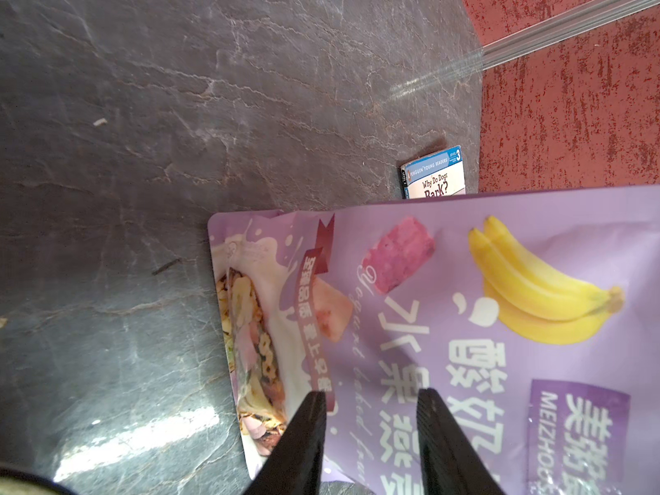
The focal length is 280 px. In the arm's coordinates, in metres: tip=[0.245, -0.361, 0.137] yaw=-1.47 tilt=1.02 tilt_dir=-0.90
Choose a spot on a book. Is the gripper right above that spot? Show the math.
Book: pixel (431, 176)
Where the gripper would land: (206, 336)
Error right in the picture ≈ 0.280 m
Error up in the picture ≈ 0.144 m
Picture right, in the arm's axes = (cos(yaw), sin(yaw)) = (cos(-1.47), sin(-1.47)) = (0.101, -0.995)
Picture up, in the arm's axes = (-sin(yaw), cos(yaw)) = (0.995, 0.101)
Move = error right * picture right + error up * picture up = 0.280 * (0.101, -0.995) + 0.144 * (0.995, 0.101) = (0.172, -0.264) m
Goal = tip + move = (0.245, -0.361) + (0.172, -0.264) = (0.417, -0.625) m
Length of the move = sqrt(0.172^2 + (-0.264)^2) = 0.315 m
Lined up (within 0.02 m)? 0.315 >= 0.02, so no
